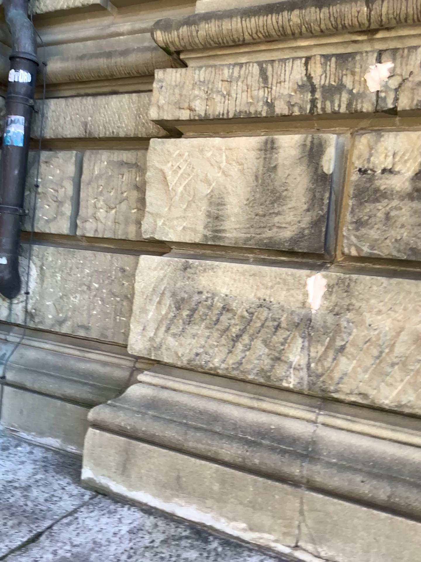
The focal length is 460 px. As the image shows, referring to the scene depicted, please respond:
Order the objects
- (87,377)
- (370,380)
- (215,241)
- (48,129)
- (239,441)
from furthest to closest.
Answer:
1. (48,129)
2. (87,377)
3. (215,241)
4. (239,441)
5. (370,380)

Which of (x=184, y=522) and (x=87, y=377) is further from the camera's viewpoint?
(x=87, y=377)

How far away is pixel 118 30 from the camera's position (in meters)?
2.40

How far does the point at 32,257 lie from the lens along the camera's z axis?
8.26 feet

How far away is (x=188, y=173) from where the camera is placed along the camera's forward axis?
1950 millimetres

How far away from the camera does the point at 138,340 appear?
6.52 ft

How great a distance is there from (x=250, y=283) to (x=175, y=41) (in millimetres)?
1067

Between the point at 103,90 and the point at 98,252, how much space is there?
0.85 meters

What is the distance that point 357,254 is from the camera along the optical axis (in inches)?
66.1

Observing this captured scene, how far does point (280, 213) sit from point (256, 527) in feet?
3.77

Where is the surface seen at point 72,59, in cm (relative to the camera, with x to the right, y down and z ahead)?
(-76, -119, 256)

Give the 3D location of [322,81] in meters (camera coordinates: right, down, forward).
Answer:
(0.41, -0.71, 1.71)

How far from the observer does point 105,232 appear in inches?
91.3

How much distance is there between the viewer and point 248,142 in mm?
1854

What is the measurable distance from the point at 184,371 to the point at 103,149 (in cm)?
125

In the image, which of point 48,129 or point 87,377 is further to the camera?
point 48,129

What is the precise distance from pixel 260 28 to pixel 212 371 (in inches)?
53.7

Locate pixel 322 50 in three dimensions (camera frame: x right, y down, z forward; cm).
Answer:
(42, -83, 173)

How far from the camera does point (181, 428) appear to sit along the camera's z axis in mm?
1833

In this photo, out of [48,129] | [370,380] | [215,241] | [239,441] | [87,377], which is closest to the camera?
[370,380]

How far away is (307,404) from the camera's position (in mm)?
1790

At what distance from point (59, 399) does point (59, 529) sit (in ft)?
2.50

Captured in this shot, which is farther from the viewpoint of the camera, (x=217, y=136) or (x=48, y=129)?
(x=48, y=129)
